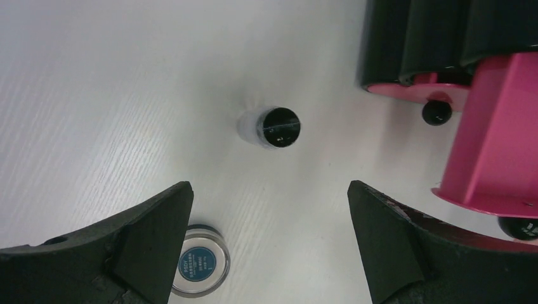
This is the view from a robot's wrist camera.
From the wrist camera's view, on which side of the gripper, right or left, could another object sit without sharing the compact's side? Answer in JSON.
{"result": "right"}
If the arm picks up objects in order from the left of the image to the right, which does it grab first, the compact or the black knob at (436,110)? Answer in JSON.
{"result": "the compact"}
Ranking the objects by how close they appear to the image's bottom edge, closest first, does the black knob rank above the compact? Answer in JSON.
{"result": "no"}
